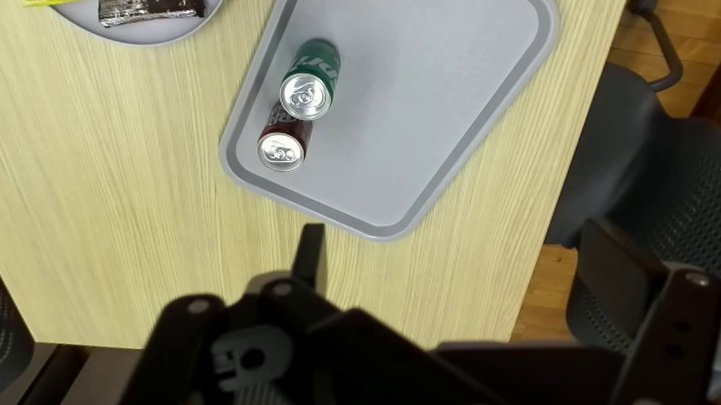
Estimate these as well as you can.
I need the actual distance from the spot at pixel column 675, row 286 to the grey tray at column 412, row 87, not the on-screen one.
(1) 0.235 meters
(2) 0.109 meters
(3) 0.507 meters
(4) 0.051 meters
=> (3) 0.507 meters
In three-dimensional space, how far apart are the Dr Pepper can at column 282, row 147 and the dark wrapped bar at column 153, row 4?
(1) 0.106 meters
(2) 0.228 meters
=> (2) 0.228 meters
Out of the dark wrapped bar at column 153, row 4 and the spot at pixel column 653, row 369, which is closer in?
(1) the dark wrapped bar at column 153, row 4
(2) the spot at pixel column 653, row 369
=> (2) the spot at pixel column 653, row 369
